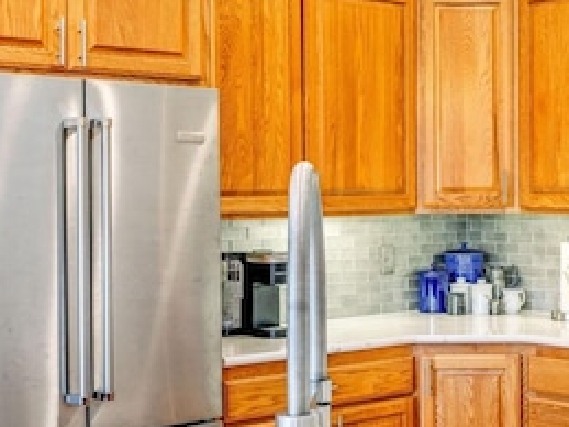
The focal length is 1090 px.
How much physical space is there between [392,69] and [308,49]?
41cm

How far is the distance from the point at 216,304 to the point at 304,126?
2.95ft

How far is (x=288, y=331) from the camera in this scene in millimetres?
1185

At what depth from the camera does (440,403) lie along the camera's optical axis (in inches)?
156

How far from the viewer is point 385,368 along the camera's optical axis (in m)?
3.90

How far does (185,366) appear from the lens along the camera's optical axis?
11.0 ft

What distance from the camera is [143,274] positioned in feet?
10.8

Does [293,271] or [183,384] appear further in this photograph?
[183,384]

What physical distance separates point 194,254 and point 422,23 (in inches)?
61.3

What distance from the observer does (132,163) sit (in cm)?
326

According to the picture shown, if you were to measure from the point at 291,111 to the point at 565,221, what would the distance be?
4.39 ft

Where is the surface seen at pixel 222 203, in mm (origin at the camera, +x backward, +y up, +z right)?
(-3829, 35, -207)

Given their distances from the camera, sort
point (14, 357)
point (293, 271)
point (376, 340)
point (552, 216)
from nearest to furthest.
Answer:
point (293, 271)
point (14, 357)
point (376, 340)
point (552, 216)

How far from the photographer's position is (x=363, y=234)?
4.61 metres

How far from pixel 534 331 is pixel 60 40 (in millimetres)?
1986

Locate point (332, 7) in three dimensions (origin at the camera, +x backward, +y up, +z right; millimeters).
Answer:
(-4137, 780, 185)

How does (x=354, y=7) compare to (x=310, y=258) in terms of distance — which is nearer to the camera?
(x=310, y=258)

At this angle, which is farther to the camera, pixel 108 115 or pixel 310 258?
pixel 108 115

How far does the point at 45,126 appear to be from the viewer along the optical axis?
3.11 meters

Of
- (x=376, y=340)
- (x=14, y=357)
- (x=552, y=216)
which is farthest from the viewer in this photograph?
(x=552, y=216)

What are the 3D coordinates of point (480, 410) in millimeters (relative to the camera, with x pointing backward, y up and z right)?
(-3948, -724, 717)

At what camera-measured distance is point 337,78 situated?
163 inches

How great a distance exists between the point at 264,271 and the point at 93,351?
36.3 inches
